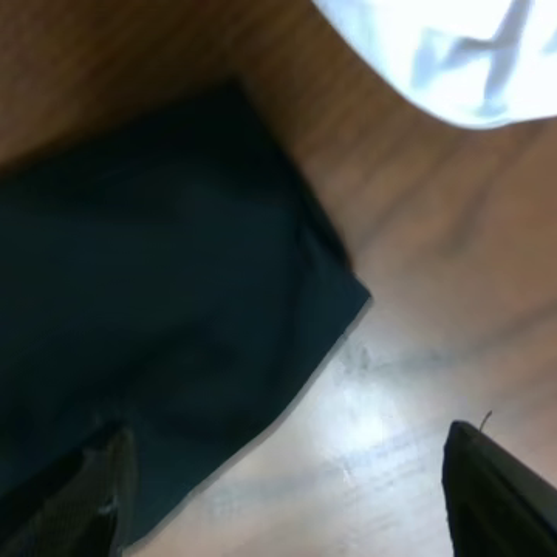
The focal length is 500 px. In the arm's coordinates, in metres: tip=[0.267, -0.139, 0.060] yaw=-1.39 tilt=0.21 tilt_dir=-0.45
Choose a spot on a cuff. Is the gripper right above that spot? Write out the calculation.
Cuff: pixel (109, 310)
Going straight down, the gripper lands at: (261, 324)
Error right in the image ≈ -0.049 m
Error up in the image ≈ 0.006 m
Image right, in the arm's axes = (cos(yaw), sin(yaw)) = (cos(-1.39), sin(-1.39)) = (0.180, -0.984)
Image up, in the arm's axes = (-sin(yaw), cos(yaw)) = (0.984, 0.180)
Move = error right × image right + error up × image up = -0.049 × (0.180, -0.984) + 0.006 × (0.984, 0.180) = (-0.003, 0.049) m
New position = tip + move = (0.267, -0.139) + (-0.003, 0.049) = (0.264, -0.090) m
Distance to move = √((-0.003)² + 0.049²) = 0.049 m
Lined up (within 0.02 m)? 0.049 ≥ 0.02, so no
